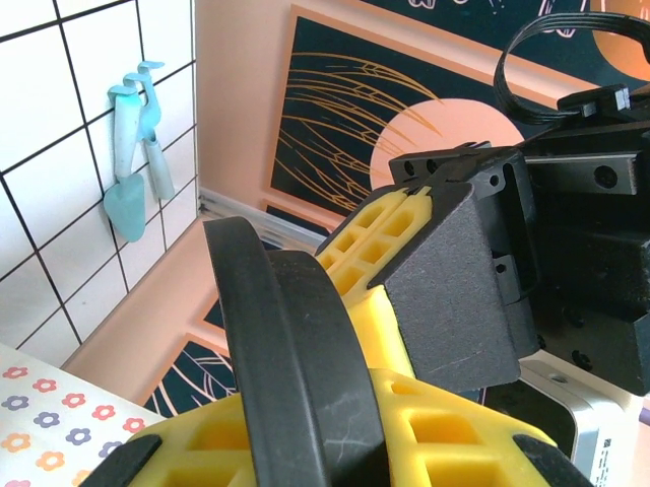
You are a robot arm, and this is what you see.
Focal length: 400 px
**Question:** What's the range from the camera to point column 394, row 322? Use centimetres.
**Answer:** Maybe 9.8 cm.

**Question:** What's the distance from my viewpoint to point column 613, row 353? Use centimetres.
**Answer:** About 10.4 cm.

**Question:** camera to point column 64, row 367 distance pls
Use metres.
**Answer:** Close to 0.538 m.

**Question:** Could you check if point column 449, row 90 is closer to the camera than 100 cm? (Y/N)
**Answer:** Y

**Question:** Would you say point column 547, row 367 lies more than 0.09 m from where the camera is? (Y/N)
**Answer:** Y

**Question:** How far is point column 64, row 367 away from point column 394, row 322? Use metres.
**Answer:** About 0.593 m.

